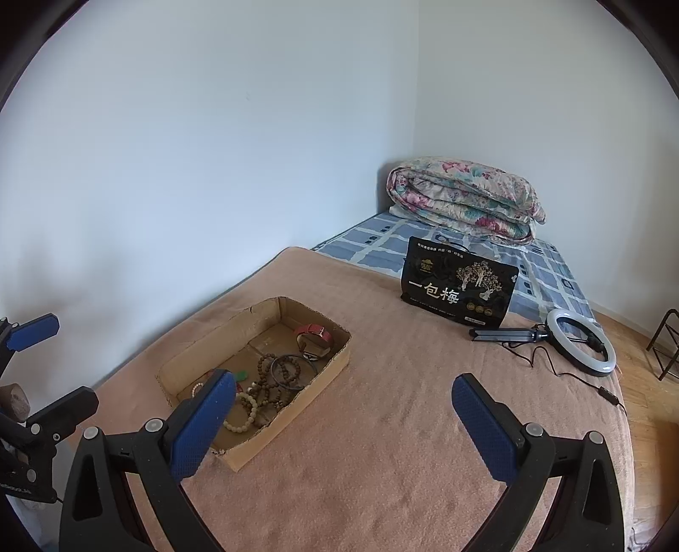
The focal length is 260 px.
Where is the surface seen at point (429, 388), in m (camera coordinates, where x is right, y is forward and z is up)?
(0.138, 0.375, -0.144)

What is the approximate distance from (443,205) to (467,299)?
0.722m

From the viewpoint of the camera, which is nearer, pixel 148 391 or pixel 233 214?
pixel 148 391

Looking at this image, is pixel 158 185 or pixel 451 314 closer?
pixel 158 185

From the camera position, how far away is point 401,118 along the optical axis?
1.111 meters

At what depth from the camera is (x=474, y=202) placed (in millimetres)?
977

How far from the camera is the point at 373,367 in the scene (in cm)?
41.3

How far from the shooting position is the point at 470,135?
3.849 feet

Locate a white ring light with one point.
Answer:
(582,342)

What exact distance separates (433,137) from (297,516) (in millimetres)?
1717

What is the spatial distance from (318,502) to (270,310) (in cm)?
32.2

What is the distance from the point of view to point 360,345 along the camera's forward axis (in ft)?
1.489

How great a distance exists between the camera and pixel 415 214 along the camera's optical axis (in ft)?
3.670

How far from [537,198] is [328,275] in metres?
0.979

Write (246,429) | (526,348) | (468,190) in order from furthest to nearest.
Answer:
(468,190), (526,348), (246,429)

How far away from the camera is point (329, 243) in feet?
2.848

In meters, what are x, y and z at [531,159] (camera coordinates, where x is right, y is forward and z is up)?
(1.090, 1.045, 0.786)

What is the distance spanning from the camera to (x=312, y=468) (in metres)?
0.266
